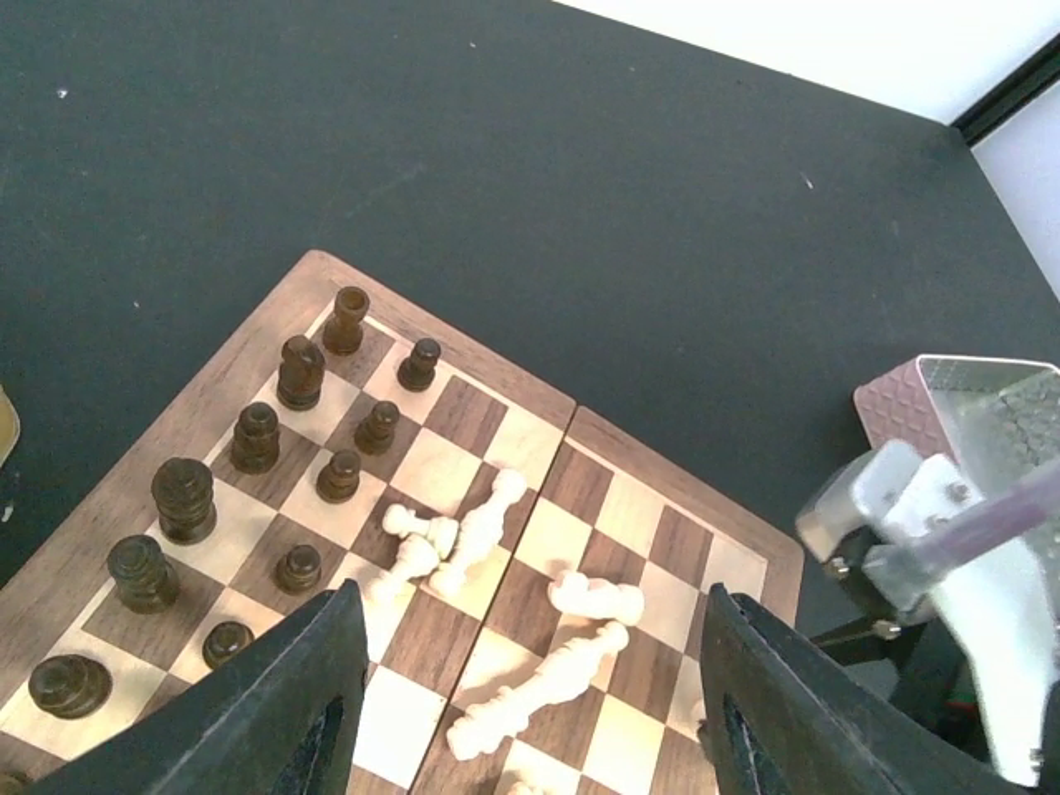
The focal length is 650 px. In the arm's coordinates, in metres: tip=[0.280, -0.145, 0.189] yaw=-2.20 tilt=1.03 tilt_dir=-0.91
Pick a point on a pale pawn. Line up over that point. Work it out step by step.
Pale pawn: at (575, 595)
Going straight down, the gripper lands at: (334, 710)
Gap right in the image ~ 0.080 m
Gap up in the image ~ 0.042 m
Image right, in the arm's axes = (cos(yaw), sin(yaw)) = (cos(-2.20), sin(-2.20)) = (-0.589, -0.808)
Image up, in the arm's axes = (-sin(yaw), cos(yaw)) = (0.808, -0.589)
Move = gap right * image right + gap up * image up = 0.080 * (-0.589, -0.808) + 0.042 * (0.808, -0.589) = (-0.013, -0.089) m
Target = tip + move = (0.280, -0.145) + (-0.013, -0.089) = (0.267, -0.234) m
Length of the move = sqrt((-0.013)**2 + (-0.089)**2) = 0.090 m
Lined up to begin with (within 0.02 m)? 0.090 >= 0.02, so no
